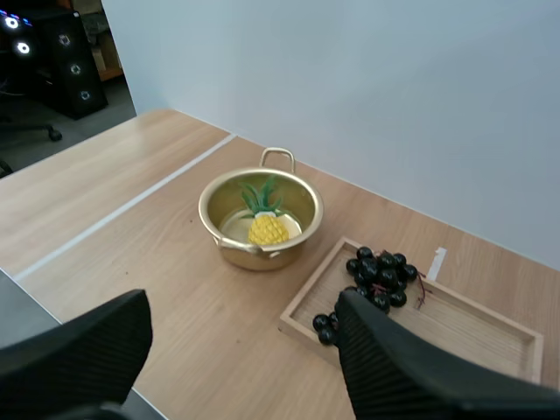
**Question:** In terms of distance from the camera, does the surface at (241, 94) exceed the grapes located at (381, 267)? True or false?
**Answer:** true

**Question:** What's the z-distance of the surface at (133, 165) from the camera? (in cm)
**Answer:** About 62.0 cm.

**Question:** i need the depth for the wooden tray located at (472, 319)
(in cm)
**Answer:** I'd estimate 41.3 cm.

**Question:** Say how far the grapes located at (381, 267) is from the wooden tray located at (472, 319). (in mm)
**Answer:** Best guess: 135 mm.

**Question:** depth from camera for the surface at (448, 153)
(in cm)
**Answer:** Close to 48.2 cm.

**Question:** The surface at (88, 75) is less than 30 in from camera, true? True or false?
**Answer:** false

